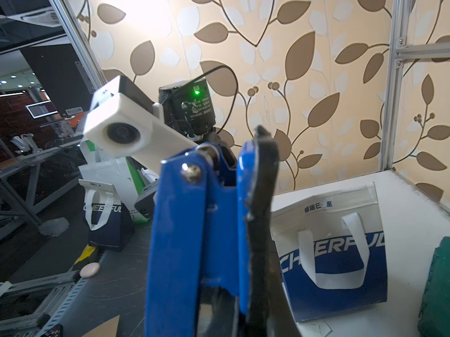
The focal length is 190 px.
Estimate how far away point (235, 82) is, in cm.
67.5
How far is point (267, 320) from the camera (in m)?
0.060
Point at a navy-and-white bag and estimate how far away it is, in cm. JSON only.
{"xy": [327, 229], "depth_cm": 34.2}
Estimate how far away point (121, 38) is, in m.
0.605
